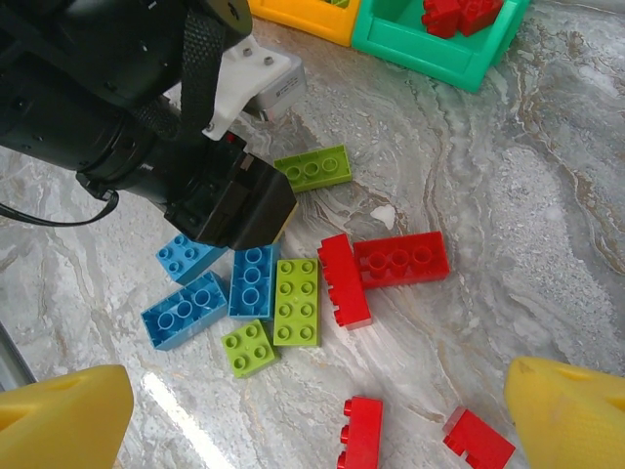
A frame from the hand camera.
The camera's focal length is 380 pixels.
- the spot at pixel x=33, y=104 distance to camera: 0.147 m
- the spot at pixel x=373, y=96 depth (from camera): 0.357 m
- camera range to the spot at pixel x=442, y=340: 0.270 m
